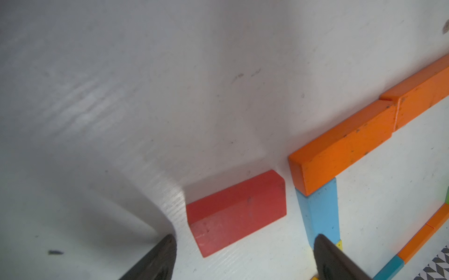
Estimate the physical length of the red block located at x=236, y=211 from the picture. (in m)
~0.061 meters
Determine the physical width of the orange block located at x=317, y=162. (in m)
~0.032 meters
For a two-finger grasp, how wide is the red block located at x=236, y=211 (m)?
~0.032 meters
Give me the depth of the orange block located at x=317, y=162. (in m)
~0.105 meters
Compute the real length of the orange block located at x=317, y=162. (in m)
~0.092 meters
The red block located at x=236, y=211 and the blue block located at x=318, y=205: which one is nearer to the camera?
The red block
